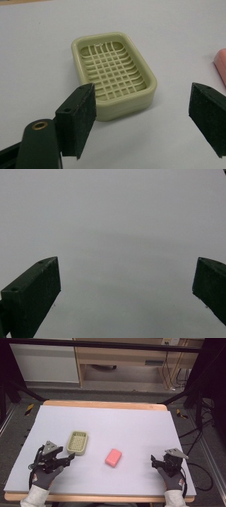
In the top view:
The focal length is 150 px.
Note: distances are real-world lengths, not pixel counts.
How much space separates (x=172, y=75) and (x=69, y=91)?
15.1 cm

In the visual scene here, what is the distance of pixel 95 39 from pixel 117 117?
0.12m

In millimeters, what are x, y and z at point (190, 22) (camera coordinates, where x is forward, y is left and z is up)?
(324, -171, 139)

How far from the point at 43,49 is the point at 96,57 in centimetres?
9.3

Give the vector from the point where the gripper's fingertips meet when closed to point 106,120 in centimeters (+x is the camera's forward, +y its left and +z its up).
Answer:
(6.6, 2.8, -3.3)

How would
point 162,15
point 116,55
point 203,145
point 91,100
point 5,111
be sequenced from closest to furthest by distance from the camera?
point 91,100 < point 203,145 < point 5,111 < point 116,55 < point 162,15

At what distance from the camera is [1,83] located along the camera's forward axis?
8.39 inches

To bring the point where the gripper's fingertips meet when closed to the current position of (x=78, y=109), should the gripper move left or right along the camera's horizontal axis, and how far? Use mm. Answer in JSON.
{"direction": "left", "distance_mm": 37}

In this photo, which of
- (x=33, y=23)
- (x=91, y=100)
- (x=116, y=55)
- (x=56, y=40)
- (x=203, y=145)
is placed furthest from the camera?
(x=33, y=23)

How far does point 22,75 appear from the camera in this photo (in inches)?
8.77

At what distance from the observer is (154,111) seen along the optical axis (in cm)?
18.9

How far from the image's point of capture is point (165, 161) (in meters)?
0.15

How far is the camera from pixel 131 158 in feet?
0.51

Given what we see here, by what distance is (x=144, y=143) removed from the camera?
164mm

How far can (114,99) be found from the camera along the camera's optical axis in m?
0.16

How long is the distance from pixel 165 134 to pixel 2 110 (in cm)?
19.0

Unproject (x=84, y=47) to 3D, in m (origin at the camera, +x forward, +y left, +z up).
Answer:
(0.229, 0.041, 0.054)

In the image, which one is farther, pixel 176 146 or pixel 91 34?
pixel 91 34

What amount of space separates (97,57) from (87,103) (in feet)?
0.49

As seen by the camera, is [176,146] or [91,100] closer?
[91,100]

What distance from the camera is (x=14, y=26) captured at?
0.29 m

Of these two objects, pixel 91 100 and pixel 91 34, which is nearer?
pixel 91 100

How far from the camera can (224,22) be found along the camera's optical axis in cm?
32.8

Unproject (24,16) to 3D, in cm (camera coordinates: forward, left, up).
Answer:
(31.6, 17.2, 13.4)

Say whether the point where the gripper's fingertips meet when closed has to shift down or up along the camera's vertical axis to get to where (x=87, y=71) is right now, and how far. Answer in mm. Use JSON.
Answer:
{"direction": "up", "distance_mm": 25}

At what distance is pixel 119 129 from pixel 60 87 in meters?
0.10

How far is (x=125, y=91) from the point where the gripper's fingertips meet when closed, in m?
0.08
